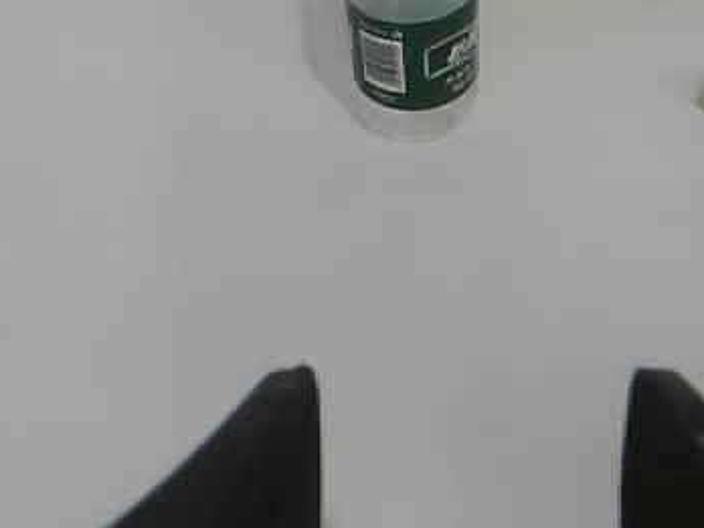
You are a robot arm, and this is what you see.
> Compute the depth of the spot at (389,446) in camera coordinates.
38.1 centimeters
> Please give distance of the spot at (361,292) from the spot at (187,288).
7.4 centimeters
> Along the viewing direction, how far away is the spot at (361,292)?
42.3 centimeters
